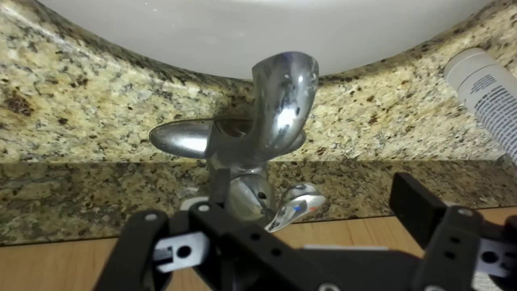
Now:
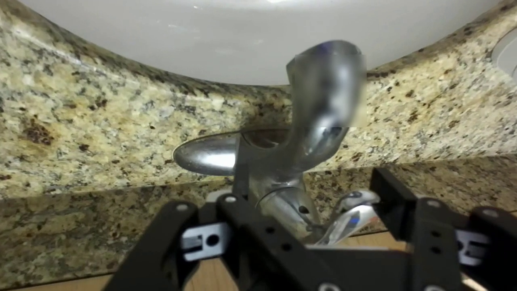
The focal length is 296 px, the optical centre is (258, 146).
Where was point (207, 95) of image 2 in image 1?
[183, 83]
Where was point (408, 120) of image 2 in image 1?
[368, 122]
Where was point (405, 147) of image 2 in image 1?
[366, 146]
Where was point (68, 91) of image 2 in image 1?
[51, 67]
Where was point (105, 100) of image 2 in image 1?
[86, 79]
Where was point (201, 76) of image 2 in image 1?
[179, 65]
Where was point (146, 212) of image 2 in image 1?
[119, 186]
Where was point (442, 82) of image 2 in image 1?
[399, 91]
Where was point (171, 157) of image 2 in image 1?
[147, 137]
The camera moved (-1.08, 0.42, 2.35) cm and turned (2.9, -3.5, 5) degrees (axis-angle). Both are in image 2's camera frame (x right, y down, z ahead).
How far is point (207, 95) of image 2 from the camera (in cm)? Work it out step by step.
In image 1: (183, 83)
Lens distortion: small
Without the rotation = (183, 83) rotated by (-2.9, 3.5, -5) degrees = (198, 105)
Shift in y = 105 - 95 = 10 px
Pixels from centre = 105 - 146 = -41 px
Depth = (focal length * move down - pixels from centre * move ahead) / shift = (296 * 0.42 - (-41) * 2.35) / 10 = (124.32 - (-96.35)) / 10 = 220.67 / 10 = 22.1 cm
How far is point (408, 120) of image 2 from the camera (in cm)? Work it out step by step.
In image 1: (368, 122)
Lens distortion: small
Without the rotation = (368, 122) rotated by (-2.9, 3.5, -5) degrees = (387, 126)
Shift in x = 387 - 408 = -21 px
Pixels from centre = 387 - 258 = 129 px
Depth = (focal length * move right - pixels from centre * move ahead) / shift = (296 * (-1.08) - 129 * 2.35) / (-21) = (-319.68 - 303.15) / (-21) = -622.83 / (-21) = 29.7 cm
